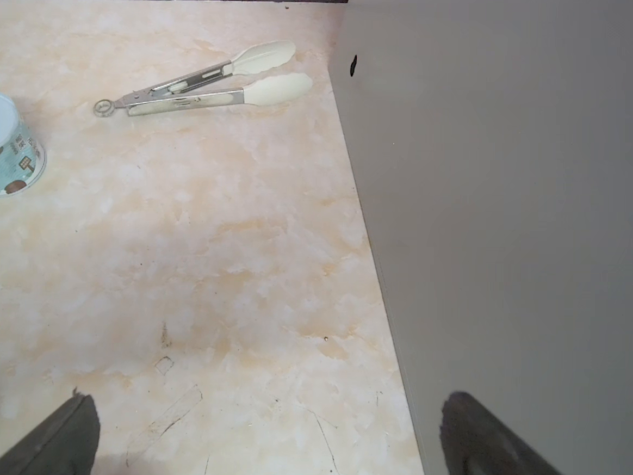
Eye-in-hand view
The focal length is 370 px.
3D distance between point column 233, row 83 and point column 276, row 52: 7.3cm.
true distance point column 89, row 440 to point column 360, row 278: 30.2cm.
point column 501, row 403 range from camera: 23.4cm.
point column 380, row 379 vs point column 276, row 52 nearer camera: Point column 380, row 379.
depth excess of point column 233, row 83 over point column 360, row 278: 6.6cm.
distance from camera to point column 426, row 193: 29.1cm.
